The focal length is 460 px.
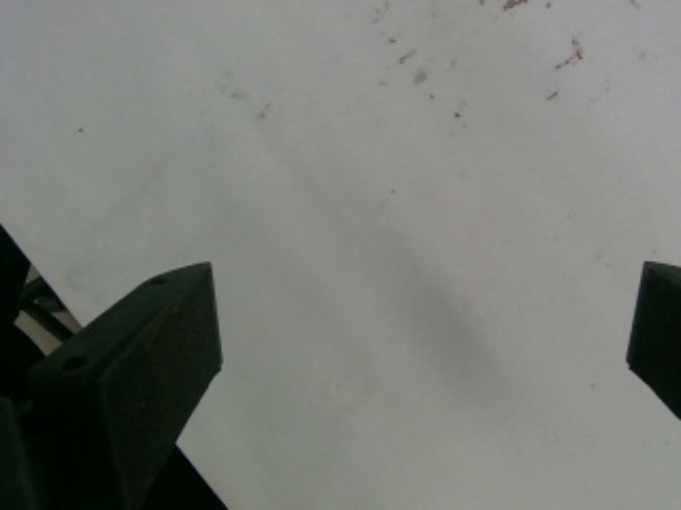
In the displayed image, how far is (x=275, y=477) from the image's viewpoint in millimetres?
212

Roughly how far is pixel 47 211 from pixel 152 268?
52mm

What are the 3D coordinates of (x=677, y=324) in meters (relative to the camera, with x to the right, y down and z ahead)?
(0.061, 0.012, 0.078)

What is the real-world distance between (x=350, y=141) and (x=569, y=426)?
159 millimetres

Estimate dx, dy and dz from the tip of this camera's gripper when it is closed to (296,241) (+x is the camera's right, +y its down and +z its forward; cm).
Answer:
(-3.7, -1.2, 9.2)

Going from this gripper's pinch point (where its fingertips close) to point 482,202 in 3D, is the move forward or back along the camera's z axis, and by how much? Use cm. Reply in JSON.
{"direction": "forward", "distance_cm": 8.3}

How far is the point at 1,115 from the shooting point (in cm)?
21.2

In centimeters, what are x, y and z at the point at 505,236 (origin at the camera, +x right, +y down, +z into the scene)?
(7.1, -0.8, 19.4)

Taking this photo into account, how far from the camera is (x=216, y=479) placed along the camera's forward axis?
0.214m

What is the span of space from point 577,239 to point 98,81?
0.217 m

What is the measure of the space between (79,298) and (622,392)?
0.800 ft

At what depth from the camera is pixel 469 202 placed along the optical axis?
0.195 m

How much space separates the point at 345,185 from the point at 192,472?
0.156 m

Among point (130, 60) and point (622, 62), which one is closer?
point (622, 62)

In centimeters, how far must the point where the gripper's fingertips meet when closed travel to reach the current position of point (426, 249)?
8.9

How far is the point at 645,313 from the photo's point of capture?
8.6 cm

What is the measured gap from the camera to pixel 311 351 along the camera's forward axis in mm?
206

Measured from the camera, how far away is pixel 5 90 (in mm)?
211

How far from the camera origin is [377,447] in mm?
206

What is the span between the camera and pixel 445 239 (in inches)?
7.76

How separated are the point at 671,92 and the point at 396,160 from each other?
0.396 ft

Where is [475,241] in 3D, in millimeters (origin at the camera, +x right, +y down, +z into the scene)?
(59, -6, 196)

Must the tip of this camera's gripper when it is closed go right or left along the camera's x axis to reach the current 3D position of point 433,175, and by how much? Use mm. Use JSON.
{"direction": "right", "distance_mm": 21}
